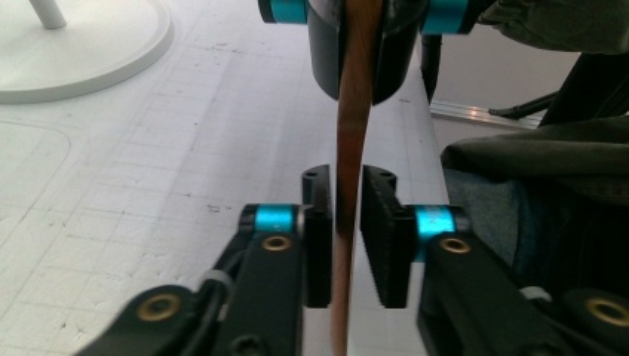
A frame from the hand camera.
What's the difference between how far the spot at (74, 22) is and how far the spot at (439, 217) is from the camera, in cm? Answer: 23.3cm
What's the difference between how far the spot at (141, 71) is and how far the spot at (350, 155) is from the camera, in cm? Answer: 20.1cm
What's the difference between how far the spot at (628, 155) is and how far the spot at (101, 309) is from the camera, in cm? Answer: 8.4cm
